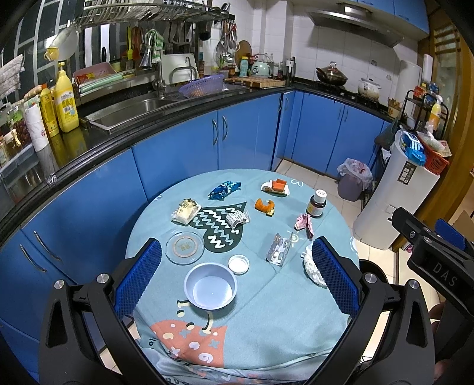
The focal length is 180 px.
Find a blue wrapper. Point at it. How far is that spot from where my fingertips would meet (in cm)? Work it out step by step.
Where the fingertips would meet: at (235, 238), depth ≈ 13.1 cm
Blue wrapper: at (224, 189), depth ≈ 49.2 cm
Forward = object depth - fingertip depth = 49.2 - 13.1 = 36.1 cm
Right of the fingertips ≈ -3.1 cm
Down from the fingertips ≈ -3.9 cm
Distance = √(forward² + right² + down²) = √(36.1² + (-3.1)² + (-3.9)²) = 36.4 cm
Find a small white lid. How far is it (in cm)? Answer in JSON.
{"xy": [239, 264], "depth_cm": 34.5}
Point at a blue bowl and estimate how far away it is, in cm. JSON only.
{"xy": [209, 284], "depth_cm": 29.8}
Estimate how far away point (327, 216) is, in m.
0.451
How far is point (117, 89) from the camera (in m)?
0.682
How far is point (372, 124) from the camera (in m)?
1.135
